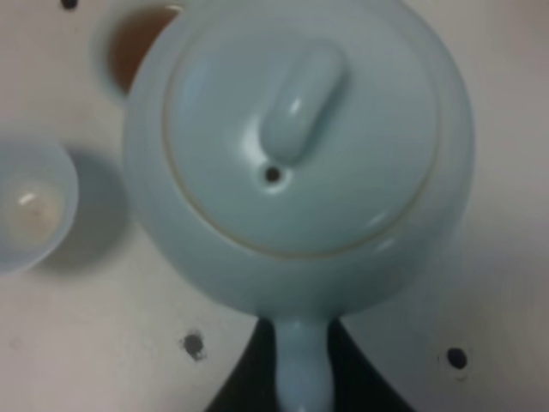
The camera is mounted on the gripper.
> what is distance between point <430, 267> and point <75, 227>
[centimeters]
15
> Estimate depth: point <473, 245>. [centimeters]
23
> Check which of point <153, 310> and point <460, 69> is farther from the camera.
point <460, 69>
> Checking: how far is point <75, 227> from my camera right now in centimeters?
22
> Measure point <473, 245> to point <460, 69>, straight line. [centimeters]
8
